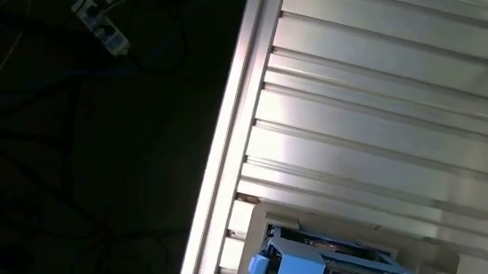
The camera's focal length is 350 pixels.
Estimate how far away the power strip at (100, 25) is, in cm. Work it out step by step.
Physical span: about 24.2 cm
Endpoints: (77, 0), (126, 54)
Span in the image = sqrt((126 - 77)^2 + (54 - 0)^2) = 73 px
Depth = focal length * physical span / span in the image = 350 * 24.2 / 73 = 116.0 cm
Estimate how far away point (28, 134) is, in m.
1.04
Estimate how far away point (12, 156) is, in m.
1.07
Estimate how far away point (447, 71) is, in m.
0.37
